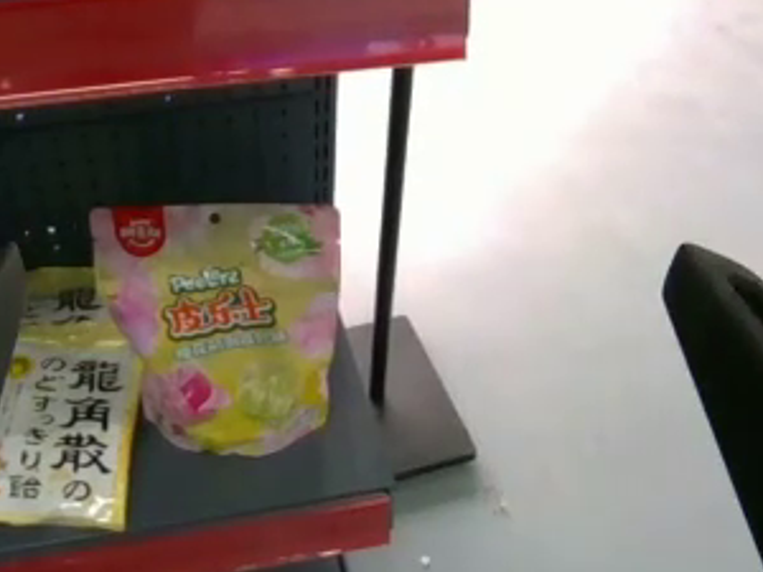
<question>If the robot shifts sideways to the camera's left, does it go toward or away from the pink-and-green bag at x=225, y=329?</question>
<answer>toward</answer>
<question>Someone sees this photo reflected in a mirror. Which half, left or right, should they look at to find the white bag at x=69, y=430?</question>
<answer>right</answer>
